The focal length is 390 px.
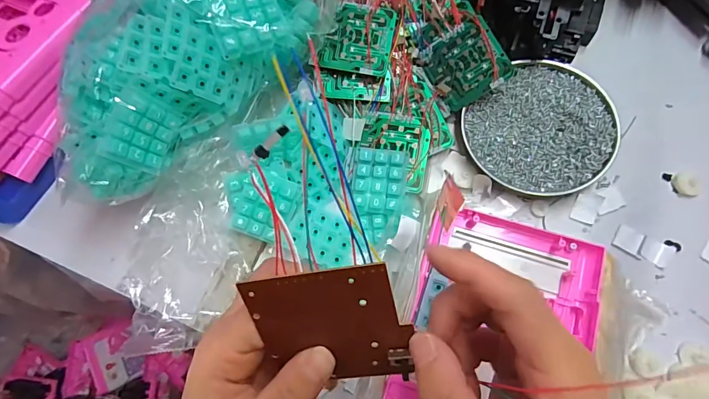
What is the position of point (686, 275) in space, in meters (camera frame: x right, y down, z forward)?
(0.280, 0.064, 0.325)

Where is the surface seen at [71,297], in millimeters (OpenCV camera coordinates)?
(-645, 223, 901)

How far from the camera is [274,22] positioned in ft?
1.04

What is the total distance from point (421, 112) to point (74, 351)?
1028mm

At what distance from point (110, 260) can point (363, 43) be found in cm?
31.9

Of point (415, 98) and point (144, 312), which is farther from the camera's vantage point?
point (415, 98)

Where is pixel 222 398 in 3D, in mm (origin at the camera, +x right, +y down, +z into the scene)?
(-62, 93, 185)

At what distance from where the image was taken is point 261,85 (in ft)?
1.15

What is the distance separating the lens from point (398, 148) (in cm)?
36.3

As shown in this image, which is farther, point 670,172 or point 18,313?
point 18,313

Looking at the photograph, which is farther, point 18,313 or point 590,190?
point 18,313

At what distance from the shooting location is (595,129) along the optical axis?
1.145ft

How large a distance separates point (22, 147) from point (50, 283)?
622 mm

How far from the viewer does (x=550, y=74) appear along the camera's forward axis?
37.1cm

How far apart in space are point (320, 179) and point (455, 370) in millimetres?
230

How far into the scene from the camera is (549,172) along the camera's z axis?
0.35 m

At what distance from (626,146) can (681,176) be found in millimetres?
51

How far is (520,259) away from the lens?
31.9 cm

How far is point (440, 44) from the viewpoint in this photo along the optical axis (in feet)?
1.23

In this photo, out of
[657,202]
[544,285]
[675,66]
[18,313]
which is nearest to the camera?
[544,285]

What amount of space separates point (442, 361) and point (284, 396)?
74 millimetres

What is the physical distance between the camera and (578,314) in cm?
29.2

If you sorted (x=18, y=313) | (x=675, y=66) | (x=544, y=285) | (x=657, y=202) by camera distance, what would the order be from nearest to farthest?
(x=544, y=285) → (x=657, y=202) → (x=675, y=66) → (x=18, y=313)
